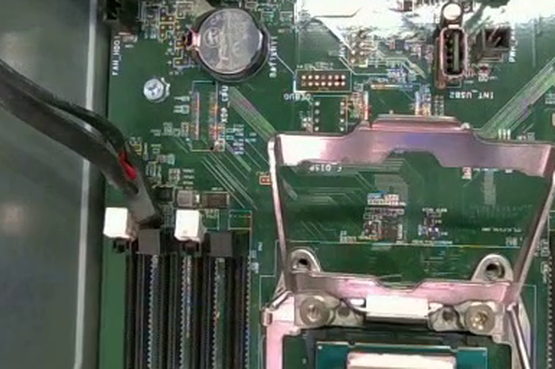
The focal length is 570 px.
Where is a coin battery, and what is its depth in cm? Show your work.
Location: (231, 43)
Opposite edges: (202, 15), (257, 70)
Size in pixels = √((257 - 202)² + (70 - 15)²) = 78 px
Real size ≈ 2.2 cm
Depth = focal length · real size / size in pixels = 570 · 2.2 / 78 = 16.1 cm
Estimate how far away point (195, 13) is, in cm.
16.9
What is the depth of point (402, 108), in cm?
16.8
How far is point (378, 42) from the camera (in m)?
0.17
